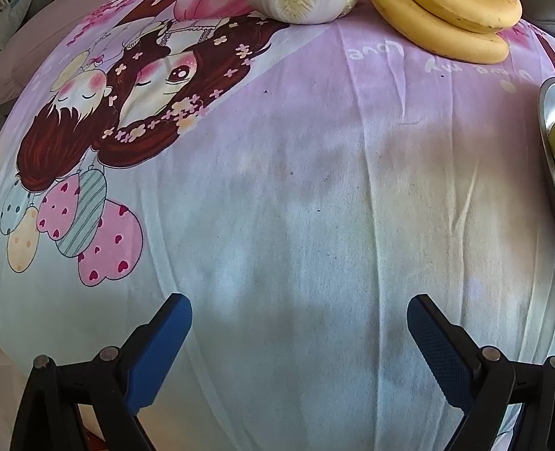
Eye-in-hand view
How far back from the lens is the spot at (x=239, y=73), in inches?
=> Approximately 7.5 inches.
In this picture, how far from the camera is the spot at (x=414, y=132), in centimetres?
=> Roughly 15.9 centimetres.
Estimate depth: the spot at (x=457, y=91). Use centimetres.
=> Maybe 16.4 centimetres.
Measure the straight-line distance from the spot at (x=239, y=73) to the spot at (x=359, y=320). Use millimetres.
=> That's roughly 195 millimetres.
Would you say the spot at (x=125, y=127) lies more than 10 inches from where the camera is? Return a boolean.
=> False
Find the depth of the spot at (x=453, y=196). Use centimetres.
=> About 14.4 centimetres from the camera.
